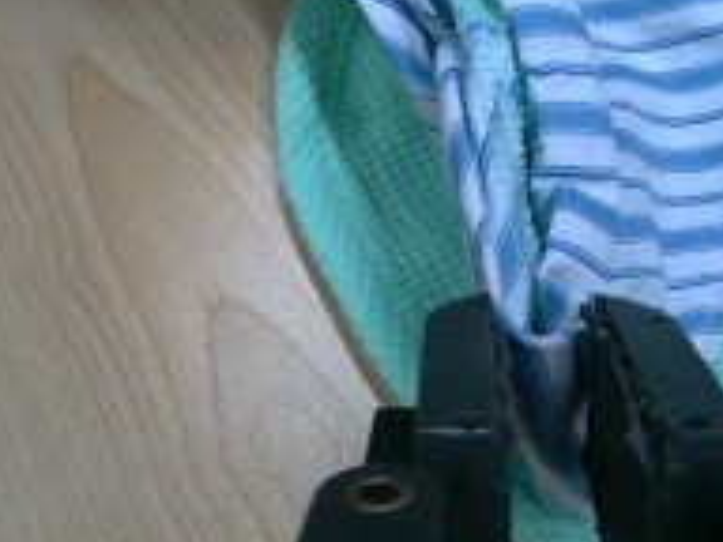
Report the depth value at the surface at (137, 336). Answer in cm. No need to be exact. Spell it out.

fourteen centimetres

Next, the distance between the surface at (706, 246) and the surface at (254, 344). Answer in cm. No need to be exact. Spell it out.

eight centimetres

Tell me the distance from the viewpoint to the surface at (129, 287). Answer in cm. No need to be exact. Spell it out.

fourteen centimetres

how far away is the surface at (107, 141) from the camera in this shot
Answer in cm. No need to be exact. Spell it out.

sixteen centimetres

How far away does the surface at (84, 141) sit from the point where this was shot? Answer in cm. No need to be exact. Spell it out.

sixteen centimetres

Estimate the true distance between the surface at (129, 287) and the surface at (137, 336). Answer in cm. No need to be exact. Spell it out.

one centimetre

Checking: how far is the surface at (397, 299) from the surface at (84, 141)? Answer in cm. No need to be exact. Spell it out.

six centimetres

